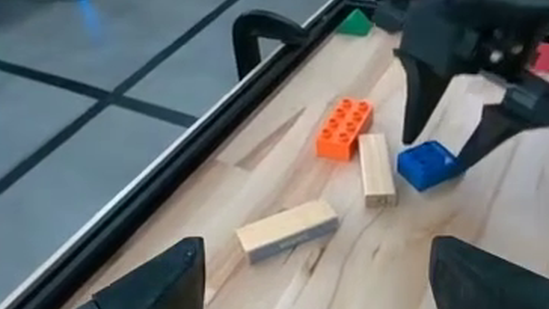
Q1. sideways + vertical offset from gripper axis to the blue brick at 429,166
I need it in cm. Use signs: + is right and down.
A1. 11.6, 7.2

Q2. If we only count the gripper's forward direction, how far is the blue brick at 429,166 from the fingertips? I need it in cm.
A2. 27.7

